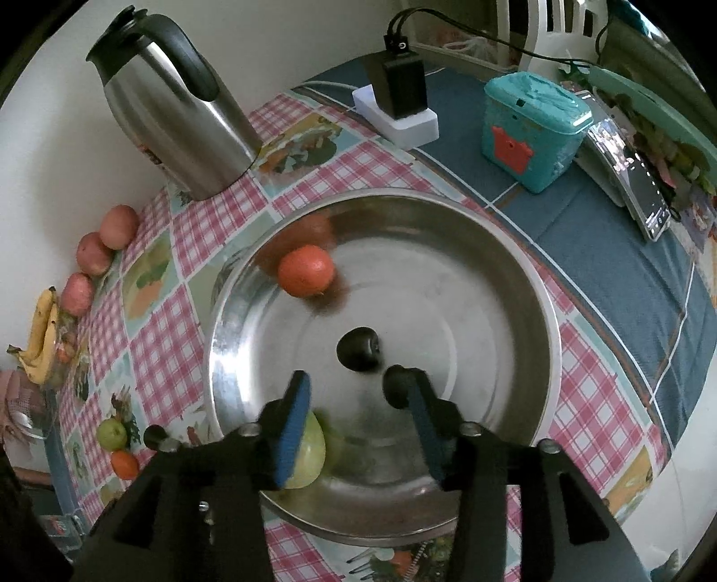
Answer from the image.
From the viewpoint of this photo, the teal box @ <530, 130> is 0.138m away.
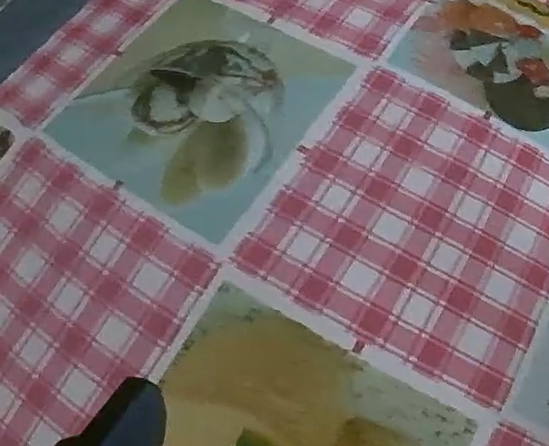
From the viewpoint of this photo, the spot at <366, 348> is 0.192m away.
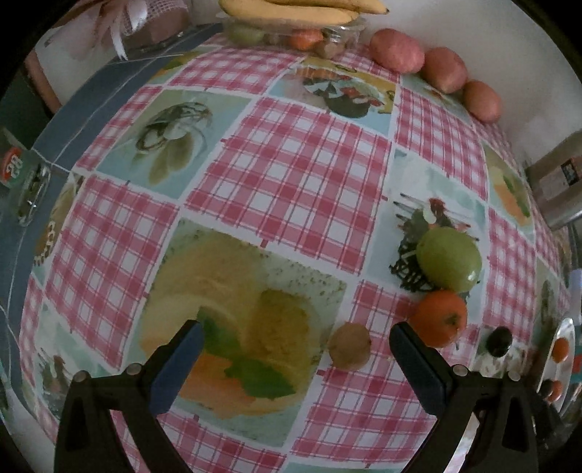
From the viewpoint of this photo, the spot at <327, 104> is 0.166m away.
